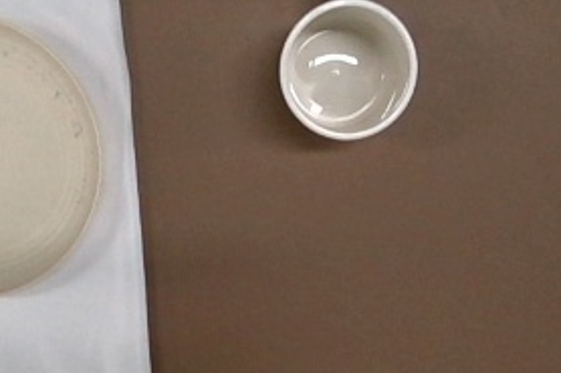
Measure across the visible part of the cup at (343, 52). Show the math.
Actual size ≈ 10.0 cm
Endpoints: (301, 20), (408, 102)
Apparent size = √((408 − 301)² + (102 − 20)²) = 135 px
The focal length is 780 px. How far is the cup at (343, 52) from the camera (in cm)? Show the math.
Distance = focal length × actual size ÷ apparent size = 780 × 10.0 ÷ 135 = 57.8 cm
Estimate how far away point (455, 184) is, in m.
0.635
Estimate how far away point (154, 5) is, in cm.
61.8
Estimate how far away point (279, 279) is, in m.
0.654
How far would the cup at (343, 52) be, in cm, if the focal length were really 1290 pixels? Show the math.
Distance = focal length × actual size ÷ apparent size = 1290 × 10.0 ÷ 135 = 95.6 cm
